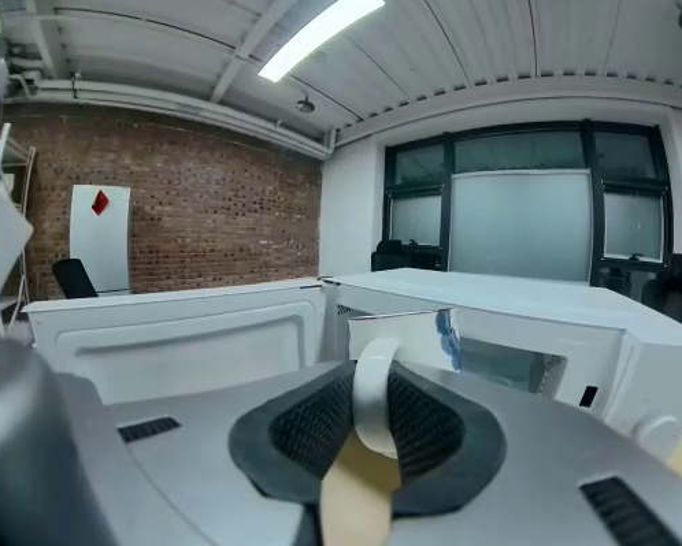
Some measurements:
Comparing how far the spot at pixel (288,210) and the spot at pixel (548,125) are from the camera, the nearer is the spot at pixel (548,125).
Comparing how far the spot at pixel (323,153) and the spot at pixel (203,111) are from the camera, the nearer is the spot at pixel (203,111).
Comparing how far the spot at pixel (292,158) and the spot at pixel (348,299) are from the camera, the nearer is the spot at pixel (348,299).
